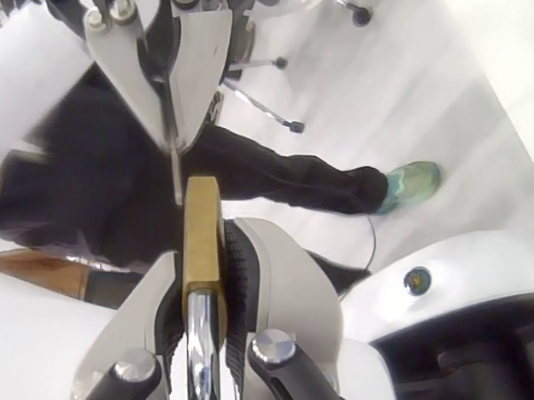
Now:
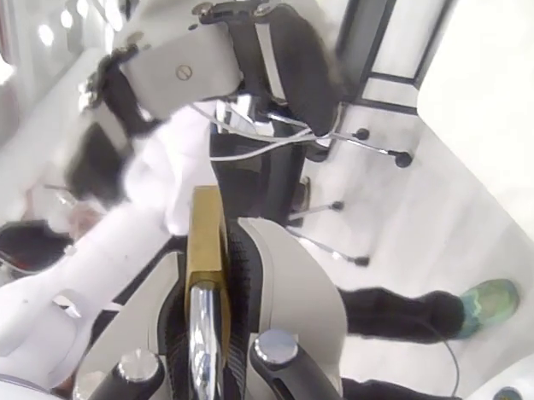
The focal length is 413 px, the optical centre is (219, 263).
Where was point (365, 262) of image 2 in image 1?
[300, 127]
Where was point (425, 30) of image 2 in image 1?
out of view
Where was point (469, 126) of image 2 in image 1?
out of view
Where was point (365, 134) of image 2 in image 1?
out of view
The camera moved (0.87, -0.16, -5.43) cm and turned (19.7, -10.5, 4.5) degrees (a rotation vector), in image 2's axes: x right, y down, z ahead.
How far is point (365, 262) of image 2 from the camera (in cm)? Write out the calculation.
Same point in image 1: (300, 127)
Lens distortion: small
Without the rotation = (300, 127) rotated by (-19.7, 10.5, -4.5) degrees = (371, 262)
Disparity in x = 371 − 365 = 6 px, too small to triangulate
Estimated depth ≈ 188.9 cm
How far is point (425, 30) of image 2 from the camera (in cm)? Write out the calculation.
Same point in image 1: out of view, so can't triangulate
Estimated depth ≈ 157.7 cm
